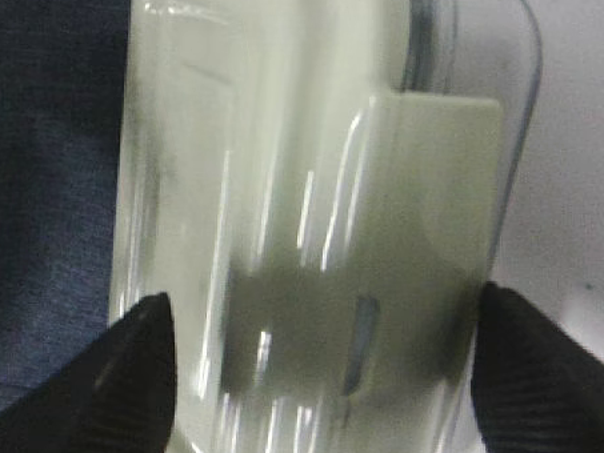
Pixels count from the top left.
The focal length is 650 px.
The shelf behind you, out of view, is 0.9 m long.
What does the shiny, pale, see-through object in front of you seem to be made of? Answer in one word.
Plastic
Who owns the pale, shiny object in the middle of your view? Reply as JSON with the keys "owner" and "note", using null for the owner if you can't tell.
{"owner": null, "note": "The photo doesn't show who owns it."}
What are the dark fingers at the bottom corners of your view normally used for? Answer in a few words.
Gripping and holding objects
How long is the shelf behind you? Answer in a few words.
0.9 m long
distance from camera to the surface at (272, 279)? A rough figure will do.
114 mm
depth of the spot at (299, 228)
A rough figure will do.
108 mm
